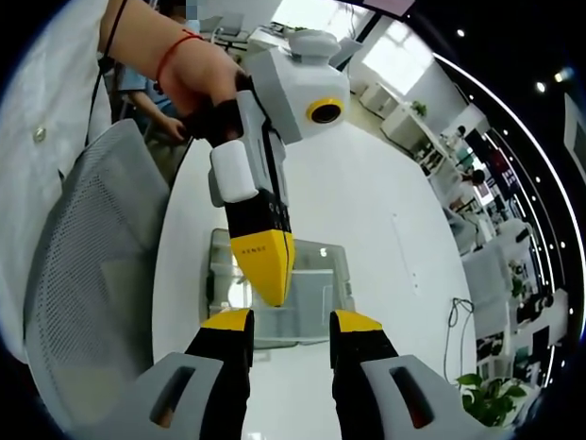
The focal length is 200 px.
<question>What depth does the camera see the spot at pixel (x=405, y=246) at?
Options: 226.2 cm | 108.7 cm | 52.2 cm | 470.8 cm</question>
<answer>52.2 cm</answer>
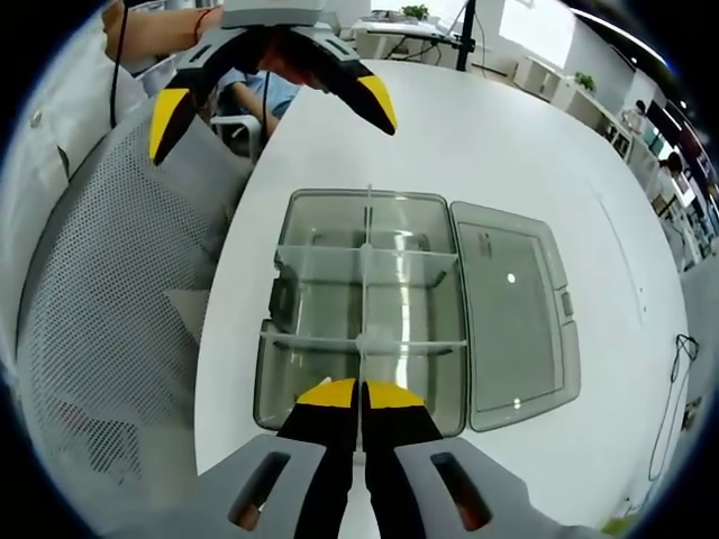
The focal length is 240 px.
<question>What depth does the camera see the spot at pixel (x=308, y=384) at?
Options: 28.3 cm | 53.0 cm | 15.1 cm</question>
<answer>15.1 cm</answer>
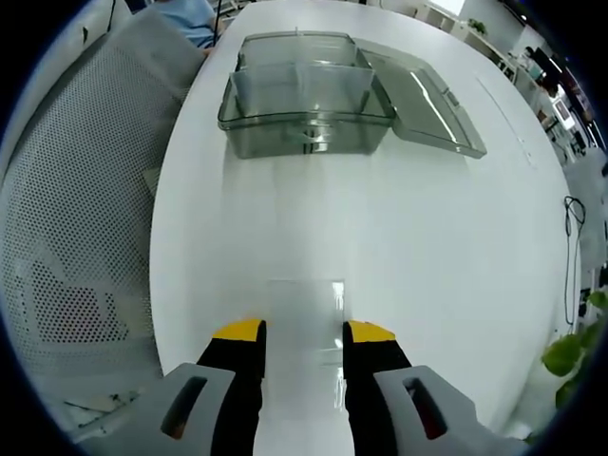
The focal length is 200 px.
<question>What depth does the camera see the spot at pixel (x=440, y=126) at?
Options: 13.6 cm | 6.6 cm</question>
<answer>13.6 cm</answer>
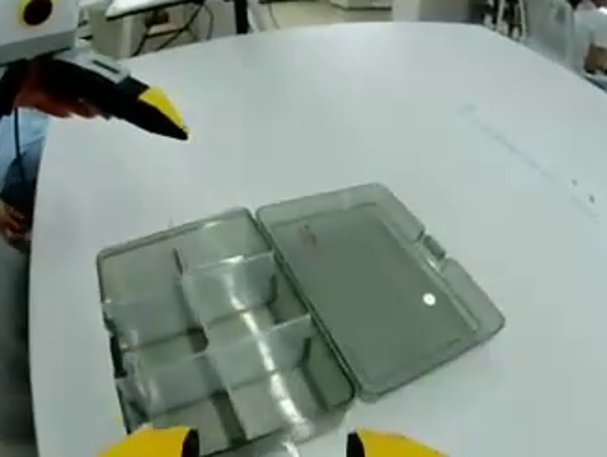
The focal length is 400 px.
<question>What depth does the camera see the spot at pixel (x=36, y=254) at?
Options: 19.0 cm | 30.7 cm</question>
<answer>30.7 cm</answer>
